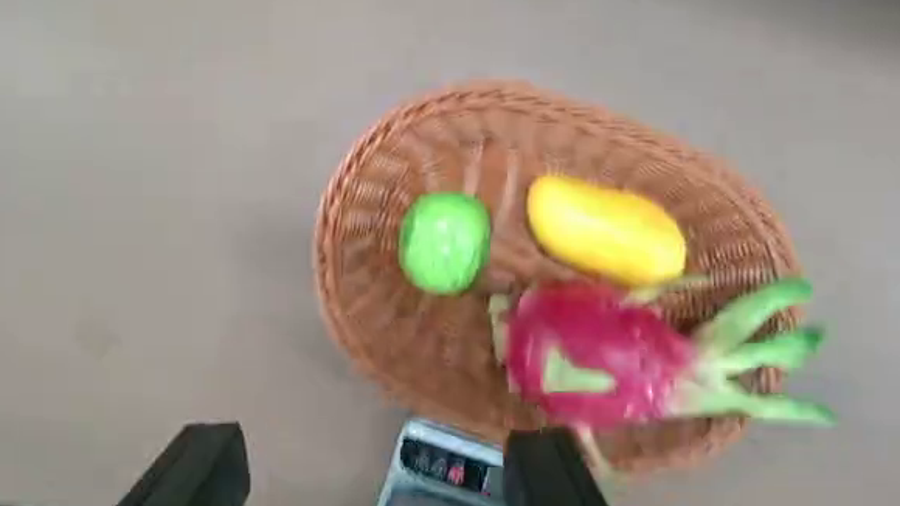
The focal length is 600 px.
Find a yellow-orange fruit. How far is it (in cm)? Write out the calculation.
Position in the image: (605, 228)
Opposite edges: (526, 209), (687, 255)
Size in pixels = sqrt((687 - 526)^2 + (255 - 209)^2) = 167 px
Real size ≈ 11.5 cm
Distance = focal length * real size / size in pixels = 600 * 11.5 / 167 = 41.3 cm
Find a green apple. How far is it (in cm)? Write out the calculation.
Position in the image: (444, 241)
Opposite edges: (443, 193), (443, 295)
Size in pixels = 295 - 193 = 102 px
Real size ≈ 7.2 cm
Distance = focal length * real size / size in pixels = 600 * 7.2 / 102 = 42.4 cm
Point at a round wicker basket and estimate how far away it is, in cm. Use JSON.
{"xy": [384, 337], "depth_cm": 46.2}
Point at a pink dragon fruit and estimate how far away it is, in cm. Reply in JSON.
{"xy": [602, 353], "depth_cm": 36.7}
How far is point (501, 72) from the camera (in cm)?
47.7
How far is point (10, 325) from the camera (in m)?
0.522
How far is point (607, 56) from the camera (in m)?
0.471
